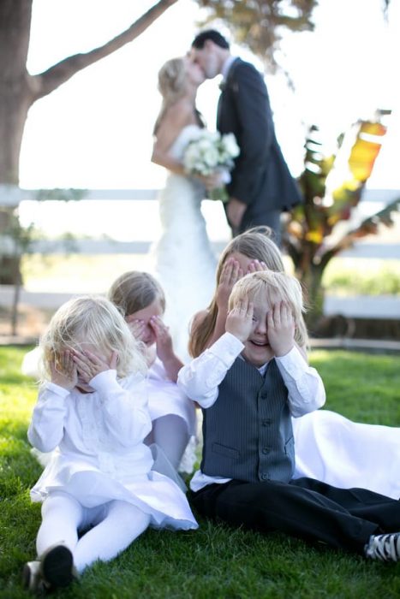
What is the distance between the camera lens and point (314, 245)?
8430mm

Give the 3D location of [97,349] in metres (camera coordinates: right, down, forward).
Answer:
(-0.36, 0.17, 2.61)

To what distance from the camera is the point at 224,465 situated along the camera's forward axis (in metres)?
2.73

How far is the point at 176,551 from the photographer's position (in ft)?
7.87

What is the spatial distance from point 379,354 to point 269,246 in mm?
4623

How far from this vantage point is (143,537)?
8.32ft

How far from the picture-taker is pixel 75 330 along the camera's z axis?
2602 mm

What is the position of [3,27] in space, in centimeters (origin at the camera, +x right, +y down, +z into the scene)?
(-241, -334, 923)

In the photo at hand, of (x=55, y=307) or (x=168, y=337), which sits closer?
(x=168, y=337)

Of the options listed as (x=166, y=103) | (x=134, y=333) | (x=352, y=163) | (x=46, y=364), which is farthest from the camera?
(x=352, y=163)

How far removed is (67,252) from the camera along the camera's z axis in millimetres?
8344

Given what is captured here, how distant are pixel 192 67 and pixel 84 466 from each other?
350 centimetres

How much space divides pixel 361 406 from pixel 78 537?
2488mm

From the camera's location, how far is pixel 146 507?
8.09 ft

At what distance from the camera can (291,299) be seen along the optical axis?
272 centimetres

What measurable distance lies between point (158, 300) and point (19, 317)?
21.8ft

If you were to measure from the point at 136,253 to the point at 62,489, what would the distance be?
237 inches

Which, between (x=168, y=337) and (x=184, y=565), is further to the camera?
(x=168, y=337)

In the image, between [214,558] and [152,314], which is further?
[152,314]

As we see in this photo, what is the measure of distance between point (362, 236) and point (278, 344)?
6.14 meters

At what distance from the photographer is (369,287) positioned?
1055 centimetres

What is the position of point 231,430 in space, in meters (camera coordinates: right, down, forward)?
(0.12, 0.48, 2.73)

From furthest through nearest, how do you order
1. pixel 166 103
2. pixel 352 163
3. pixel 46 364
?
pixel 352 163 > pixel 166 103 > pixel 46 364
